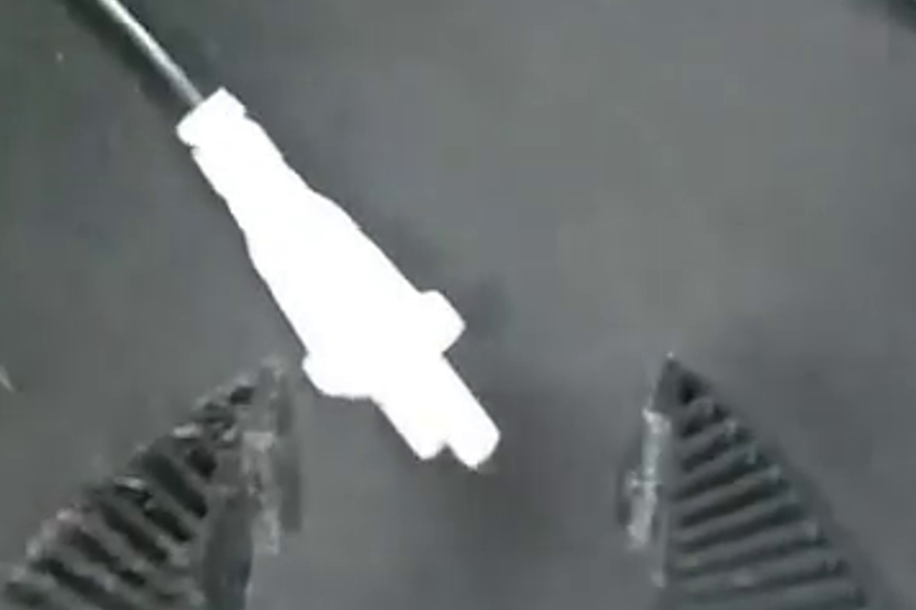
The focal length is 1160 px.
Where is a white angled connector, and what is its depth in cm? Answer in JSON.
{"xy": [375, 334], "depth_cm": 15.3}
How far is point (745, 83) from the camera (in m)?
0.148
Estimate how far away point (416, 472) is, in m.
0.167
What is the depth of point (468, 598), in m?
0.175
